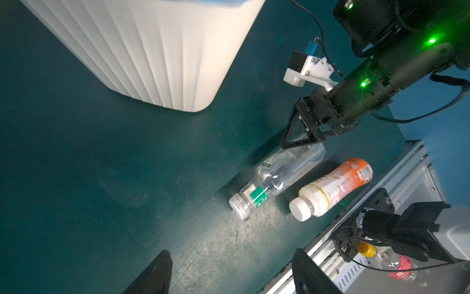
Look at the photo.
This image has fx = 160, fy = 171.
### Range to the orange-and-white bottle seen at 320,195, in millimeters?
about 292 mm

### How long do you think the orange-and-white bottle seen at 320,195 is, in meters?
about 0.185 m

